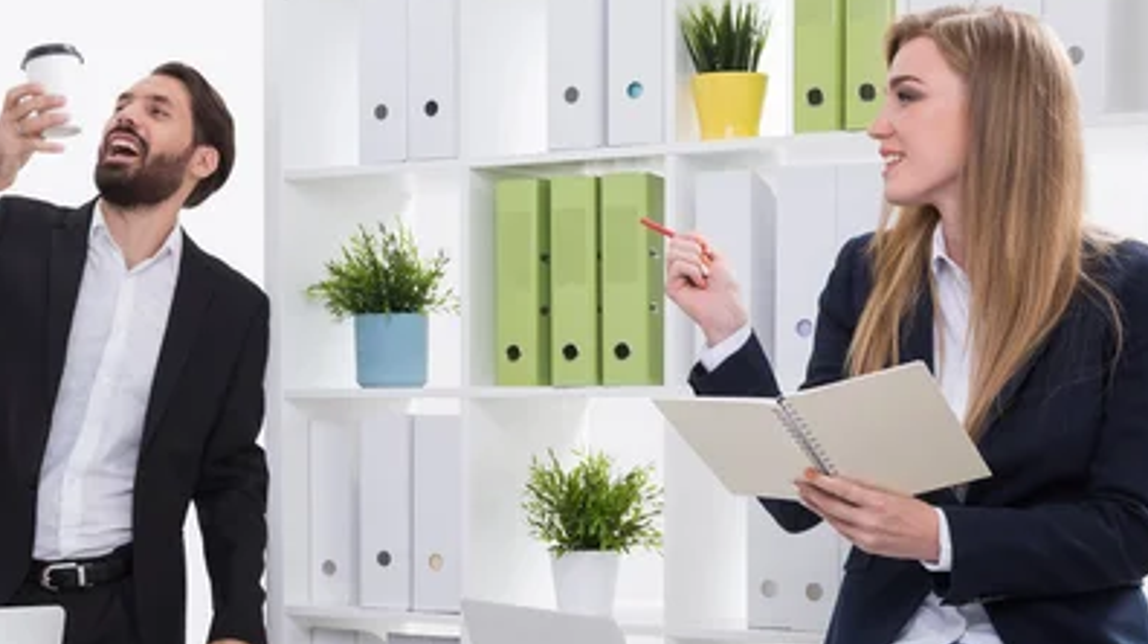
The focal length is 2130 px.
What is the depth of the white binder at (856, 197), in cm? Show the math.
Opposite edges: (846, 163), (846, 242)
Actual size ≈ 11.9 cm
Apparent size = 242 - 163 = 79 px
Distance from the camera = focal length * actual size / apparent size = 2130 * 11.9 / 79 = 320.8 cm
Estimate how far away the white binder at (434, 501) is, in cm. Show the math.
Opposite edges: (436, 414), (436, 611)
Actual size ≈ 34.0 cm
Apparent size = 611 - 414 = 197 px
Distance from the camera = focal length * actual size / apparent size = 2130 * 34.0 / 197 = 367.6 cm
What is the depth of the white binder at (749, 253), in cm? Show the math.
Opposite edges: (758, 171), (758, 339)
Actual size ≈ 26.3 cm
Apparent size = 339 - 171 = 168 px
Distance from the camera = focal length * actual size / apparent size = 2130 * 26.3 / 168 = 333.4 cm
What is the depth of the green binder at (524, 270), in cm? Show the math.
Opposite edges: (521, 178), (520, 386)
Actual size ≈ 35.1 cm
Apparent size = sqrt((521 - 520)^2 + (386 - 178)^2) = 208 px
Distance from the camera = focal length * actual size / apparent size = 2130 * 35.1 / 208 = 359.4 cm
